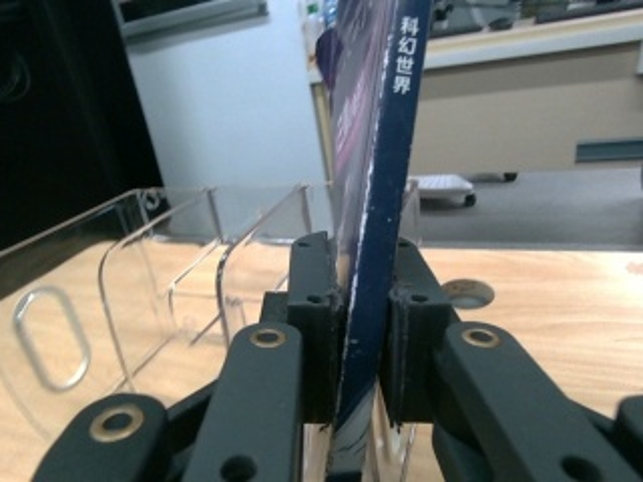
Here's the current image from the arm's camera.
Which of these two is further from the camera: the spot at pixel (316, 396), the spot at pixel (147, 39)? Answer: It would be the spot at pixel (147, 39).
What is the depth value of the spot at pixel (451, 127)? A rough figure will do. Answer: It's roughly 1.4 meters from the lens.
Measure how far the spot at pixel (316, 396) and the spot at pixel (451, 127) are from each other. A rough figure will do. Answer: They're about 1.5 meters apart.
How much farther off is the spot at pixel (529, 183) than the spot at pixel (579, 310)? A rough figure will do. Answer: It's 1.8 meters deeper.
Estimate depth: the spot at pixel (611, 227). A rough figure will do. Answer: Close to 1.6 meters.
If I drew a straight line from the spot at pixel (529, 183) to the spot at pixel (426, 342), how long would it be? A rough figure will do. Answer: Straight line: 2.3 meters.
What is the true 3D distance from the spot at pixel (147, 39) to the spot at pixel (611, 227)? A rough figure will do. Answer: Just about 1.9 meters.
